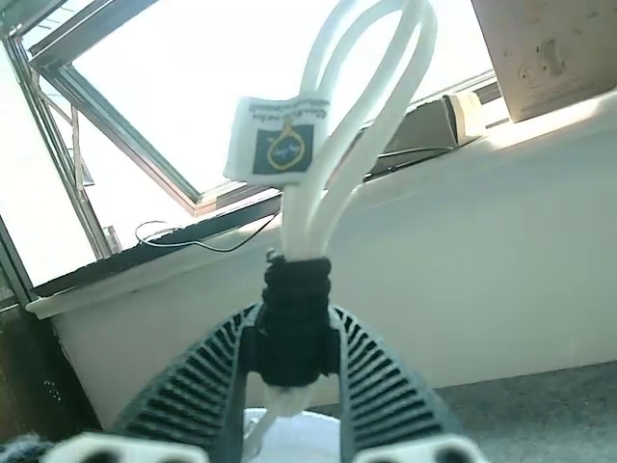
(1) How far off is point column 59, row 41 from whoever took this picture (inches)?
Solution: It's 33in away.
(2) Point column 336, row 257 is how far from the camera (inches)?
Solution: About 21in from the camera.
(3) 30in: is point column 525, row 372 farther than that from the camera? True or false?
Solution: False.
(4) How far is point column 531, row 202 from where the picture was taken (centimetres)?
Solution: Approximately 44cm.
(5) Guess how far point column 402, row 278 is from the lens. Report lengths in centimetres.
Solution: Depth: 51cm.
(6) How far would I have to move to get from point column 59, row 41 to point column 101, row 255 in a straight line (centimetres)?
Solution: Just about 42cm.
